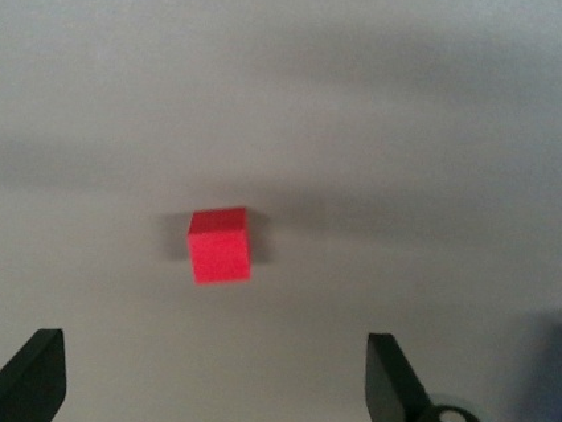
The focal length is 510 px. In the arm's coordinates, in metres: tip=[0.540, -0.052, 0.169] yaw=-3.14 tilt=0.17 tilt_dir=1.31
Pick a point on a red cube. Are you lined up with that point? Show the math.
Red cube: at (220, 250)
Going straight down, the gripper lands at: (240, 221)
Gap right in the image ≈ -0.012 m
Gap up in the image ≈ -0.016 m
Image right, in the arm's axes = (cos(yaw), sin(yaw)) = (cos(-3.14), sin(-3.14)) = (-1.000, -0.002)
Image up, in the arm's axes = (-sin(yaw), cos(yaw)) = (0.002, -1.000)
Move = gap right * image right + gap up * image up = -0.012 * (-1.000, -0.002) + (-0.016) * (0.002, -1.000) = (0.012, 0.016) m
New position = tip + move = (0.540, -0.052) + (0.012, 0.016) = (0.552, -0.036) m
Distance to move = sqrt(0.012^2 + 0.016^2) = 0.02000 m
Lined up (within 0.02 m)? 0.02000 >= 0.02, so no
